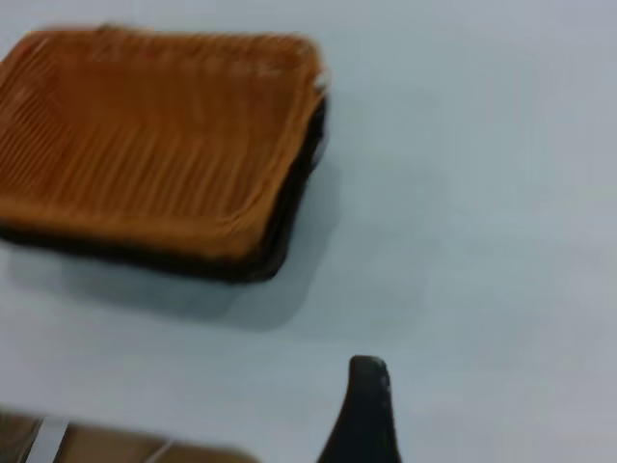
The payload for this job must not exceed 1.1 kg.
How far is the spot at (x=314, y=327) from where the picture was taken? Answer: Roughly 495 millimeters
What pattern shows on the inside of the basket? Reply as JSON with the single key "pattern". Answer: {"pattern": "ridged stripes"}
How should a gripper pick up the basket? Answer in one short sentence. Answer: Pinch it gently by the rim and lift it slowly while keeping it level.
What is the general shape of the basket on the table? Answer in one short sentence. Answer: It is roughly rectangular with rounded corners.
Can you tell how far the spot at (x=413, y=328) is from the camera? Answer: Roughly 483 millimeters
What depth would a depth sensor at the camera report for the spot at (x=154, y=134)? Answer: Roughly 608 millimeters
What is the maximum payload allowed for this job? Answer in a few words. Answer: 1.1 kg
